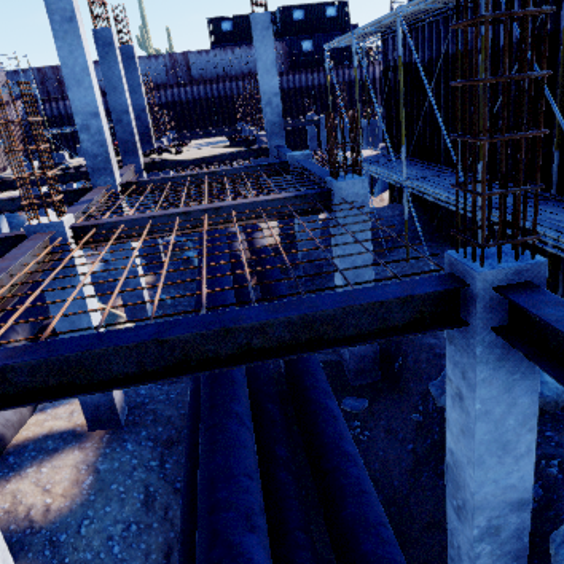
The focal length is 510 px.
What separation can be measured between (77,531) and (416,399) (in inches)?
228

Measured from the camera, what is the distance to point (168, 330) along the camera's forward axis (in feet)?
13.1

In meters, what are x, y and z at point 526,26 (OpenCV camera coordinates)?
(1.68, -1.75, 3.46)

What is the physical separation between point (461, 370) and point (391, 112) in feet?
50.4

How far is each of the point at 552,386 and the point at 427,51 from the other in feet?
34.8

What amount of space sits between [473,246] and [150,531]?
21.4 feet

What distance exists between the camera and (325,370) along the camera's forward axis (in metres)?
10.3

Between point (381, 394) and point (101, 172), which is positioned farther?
point (101, 172)

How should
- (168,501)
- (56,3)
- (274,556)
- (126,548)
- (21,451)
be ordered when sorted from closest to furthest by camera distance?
(274,556)
(126,548)
(168,501)
(21,451)
(56,3)

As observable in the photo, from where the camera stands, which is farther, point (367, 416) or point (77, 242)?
point (367, 416)

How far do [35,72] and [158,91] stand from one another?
9.60 m

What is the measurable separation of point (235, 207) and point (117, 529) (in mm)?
5356

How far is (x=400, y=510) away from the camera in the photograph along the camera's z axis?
7.86 metres

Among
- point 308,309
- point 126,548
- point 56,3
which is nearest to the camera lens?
point 308,309

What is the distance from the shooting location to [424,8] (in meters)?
12.5

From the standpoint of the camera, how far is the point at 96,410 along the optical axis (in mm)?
9403

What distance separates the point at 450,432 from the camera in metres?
5.05

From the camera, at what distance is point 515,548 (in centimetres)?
500

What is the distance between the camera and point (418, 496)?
25.7 feet

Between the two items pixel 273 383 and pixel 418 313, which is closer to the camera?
pixel 418 313

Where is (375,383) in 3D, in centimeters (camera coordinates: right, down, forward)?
(186, 201, 995)

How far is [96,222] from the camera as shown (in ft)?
28.1

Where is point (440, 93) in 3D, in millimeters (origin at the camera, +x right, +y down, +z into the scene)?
(4455, -5251, 14180)
